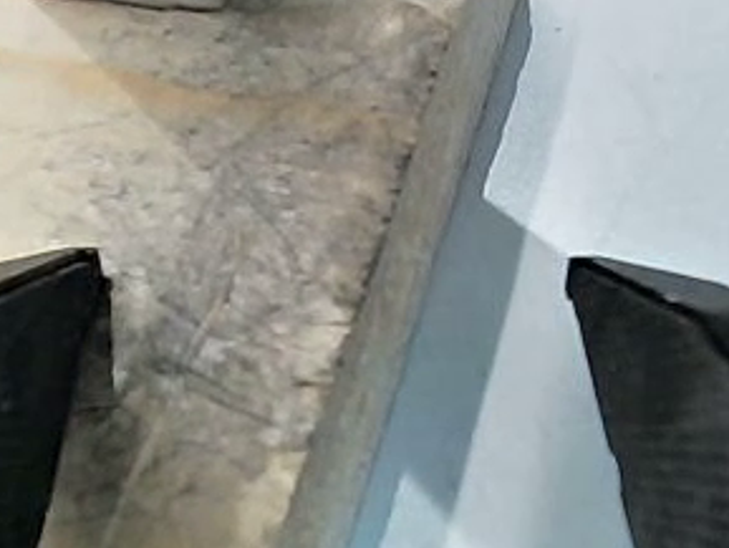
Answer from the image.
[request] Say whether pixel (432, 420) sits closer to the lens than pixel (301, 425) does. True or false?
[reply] false
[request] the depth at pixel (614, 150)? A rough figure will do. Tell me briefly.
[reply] Its depth is about 5 inches.
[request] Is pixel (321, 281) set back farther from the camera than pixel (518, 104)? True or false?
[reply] false
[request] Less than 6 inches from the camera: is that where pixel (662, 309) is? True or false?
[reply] true
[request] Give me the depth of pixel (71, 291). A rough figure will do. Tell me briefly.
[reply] The depth is 3 inches.
